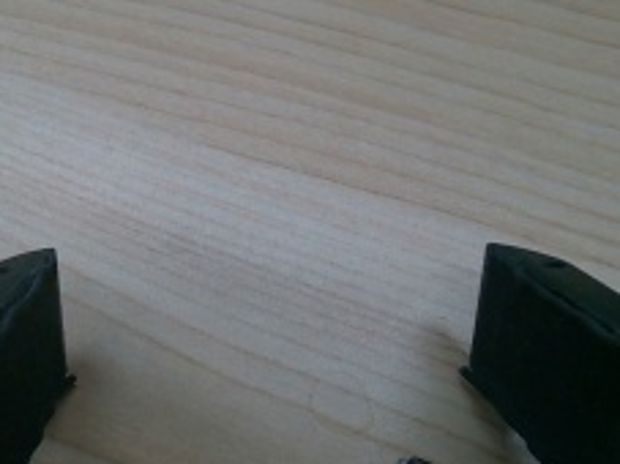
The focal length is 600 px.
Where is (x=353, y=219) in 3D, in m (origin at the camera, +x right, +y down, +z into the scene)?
(0.008, -0.002, 0.123)

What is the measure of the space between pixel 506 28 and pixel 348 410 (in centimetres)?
10.7

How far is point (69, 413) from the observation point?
0.096m

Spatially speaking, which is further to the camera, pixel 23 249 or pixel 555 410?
pixel 23 249

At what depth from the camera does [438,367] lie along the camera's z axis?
0.110 m

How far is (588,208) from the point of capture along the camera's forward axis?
0.132 m

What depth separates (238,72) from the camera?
140 millimetres

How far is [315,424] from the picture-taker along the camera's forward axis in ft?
0.331

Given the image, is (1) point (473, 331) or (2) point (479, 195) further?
(2) point (479, 195)

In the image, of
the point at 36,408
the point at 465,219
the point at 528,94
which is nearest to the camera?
the point at 36,408

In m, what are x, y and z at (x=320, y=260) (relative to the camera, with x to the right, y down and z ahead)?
(0.002, 0.006, 0.117)

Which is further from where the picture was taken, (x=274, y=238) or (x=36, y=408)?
(x=274, y=238)

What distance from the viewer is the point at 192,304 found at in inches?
4.28

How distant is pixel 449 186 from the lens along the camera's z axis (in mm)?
130

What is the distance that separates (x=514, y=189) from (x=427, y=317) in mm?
37

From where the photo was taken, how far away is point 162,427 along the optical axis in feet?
0.318

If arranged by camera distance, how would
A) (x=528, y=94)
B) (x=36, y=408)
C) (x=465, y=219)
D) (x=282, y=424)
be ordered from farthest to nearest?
(x=528, y=94)
(x=465, y=219)
(x=282, y=424)
(x=36, y=408)

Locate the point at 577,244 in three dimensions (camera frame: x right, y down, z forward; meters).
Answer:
(0.052, 0.003, 0.127)

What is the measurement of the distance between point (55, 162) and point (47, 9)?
5.0 cm

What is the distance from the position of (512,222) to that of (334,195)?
0.118 ft

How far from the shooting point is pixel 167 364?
0.102 metres

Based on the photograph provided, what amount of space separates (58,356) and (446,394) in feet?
0.216

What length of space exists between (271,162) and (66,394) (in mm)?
62
